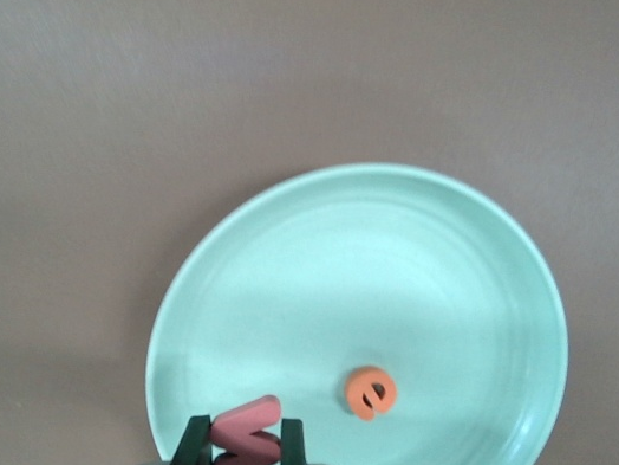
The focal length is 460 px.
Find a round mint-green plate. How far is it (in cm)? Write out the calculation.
Location: (384, 265)
Endpoints: (171, 285), (565, 374)
Span in pixels = √((565 - 171)² + (374 - 285)²) = 404 px
True span ≈ 19.1 cm
Depth = focal length × true span / span in pixels = 460 × 19.1 / 404 = 21.7 cm
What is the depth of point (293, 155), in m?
0.214
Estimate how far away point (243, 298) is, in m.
0.216
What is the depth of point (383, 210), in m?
0.212
